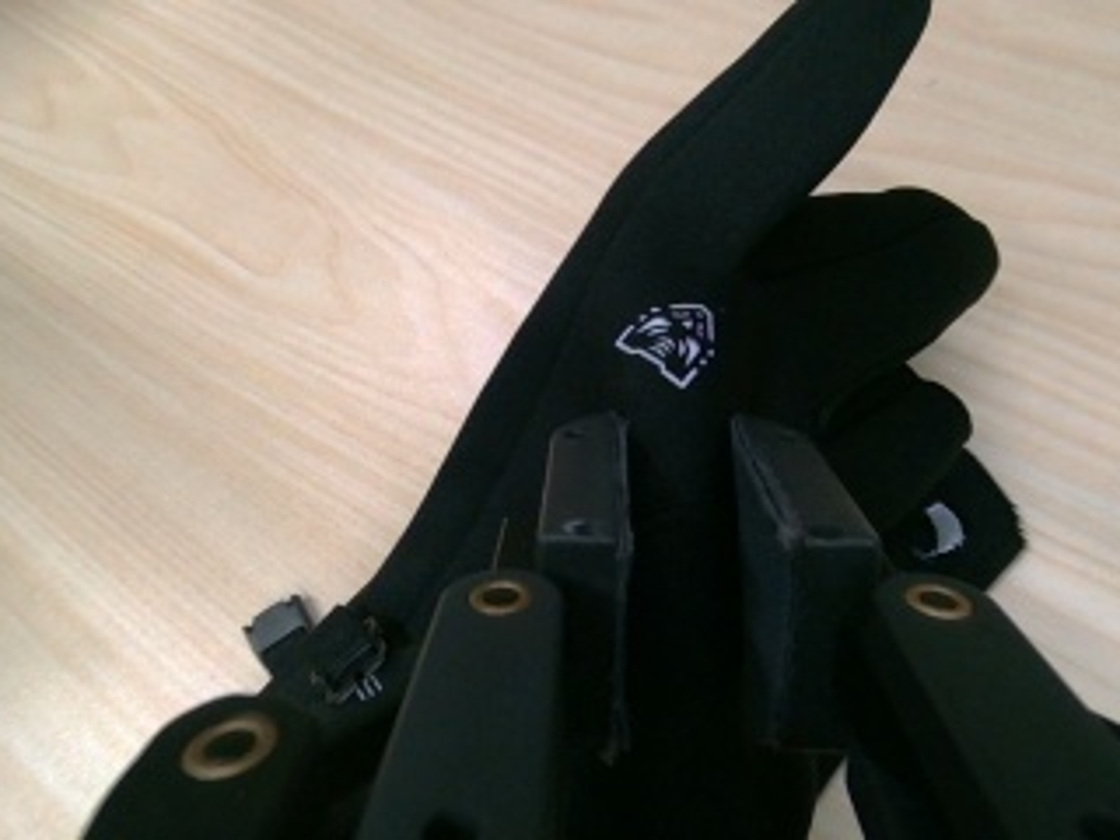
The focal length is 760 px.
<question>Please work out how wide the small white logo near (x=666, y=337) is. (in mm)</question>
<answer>10 millimetres</answer>
